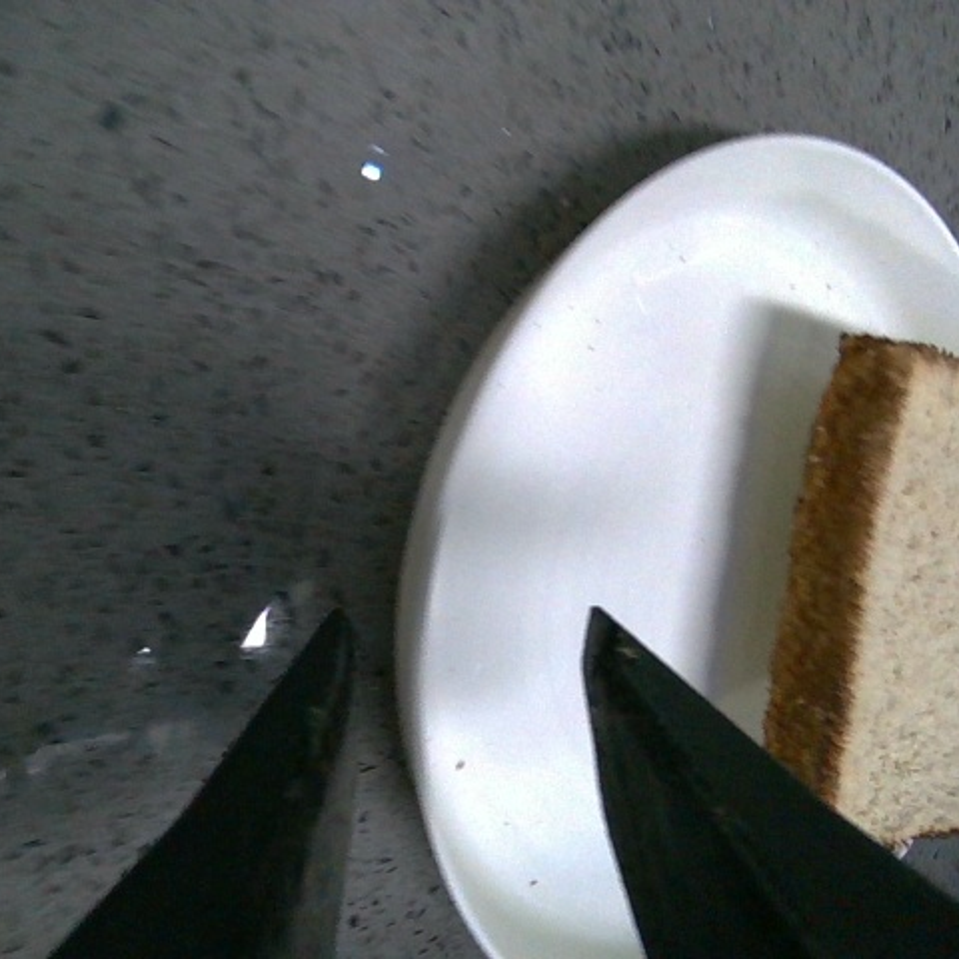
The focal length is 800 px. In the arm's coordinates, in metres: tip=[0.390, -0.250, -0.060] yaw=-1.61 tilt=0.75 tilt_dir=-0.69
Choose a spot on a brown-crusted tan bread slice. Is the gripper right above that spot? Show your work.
Brown-crusted tan bread slice: pixel (896, 670)
Spot straight below the gripper: (352, 611)
Offset right in the picture ≈ 0.108 m
Offset up in the picture ≈ -0.012 m
Picture right, in the arm's axes = (cos(yaw), sin(yaw)) = (cos(-1.61), sin(-1.61)) = (-0.039, -0.999)
Picture up, in the arm's axes = (-sin(yaw), cos(yaw)) = (0.999, -0.039)
Move = offset right × picture right + offset up × picture up = 0.108 × (-0.039, -0.999) + (-0.012) × (0.999, -0.039) = (-0.016, -0.107) m
Goal = tip + move = (0.390, -0.250) + (-0.016, -0.107) = (0.374, -0.357) m
Distance to move = √((-0.016)² + (-0.107)²) = 0.108 m
Lined up (within 0.02 m)? 0.108 ≥ 0.02, so no
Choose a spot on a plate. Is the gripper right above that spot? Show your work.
Plate: pixel (616, 460)
Spot straight below the gripper: (352, 611)
Offset right in the picture ≈ 0.052 m
Offset up in the picture ≈ 0.027 m
Picture right, in the arm's axes = (cos(yaw), sin(yaw)) = (cos(-1.61), sin(-1.61)) = (-0.039, -0.999)
Picture up, in the arm's axes = (-sin(yaw), cos(yaw)) = (0.999, -0.039)
Move = offset right × picture right + offset up × picture up = 0.052 × (-0.039, -0.999) + 0.027 × (0.999, -0.039) = (0.025, -0.053) m
Goal = tip + move = (0.390, -0.250) + (0.025, -0.053) = (0.415, -0.303) m
Distance to move = √(0.025² + (-0.053)²) = 0.059 m
Lined up (within 0.02 m)? 0.059 ≥ 0.02, so no
